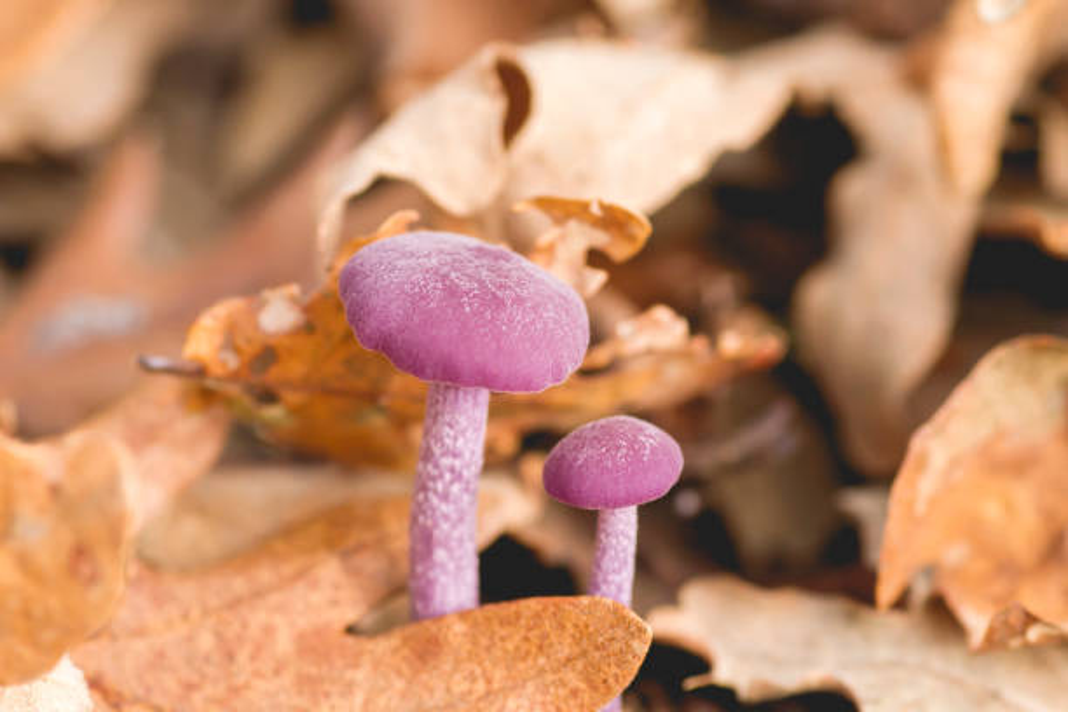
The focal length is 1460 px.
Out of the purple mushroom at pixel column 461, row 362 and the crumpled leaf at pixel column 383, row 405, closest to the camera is the purple mushroom.
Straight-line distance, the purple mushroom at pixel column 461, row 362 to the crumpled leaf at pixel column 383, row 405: 0.05 m.
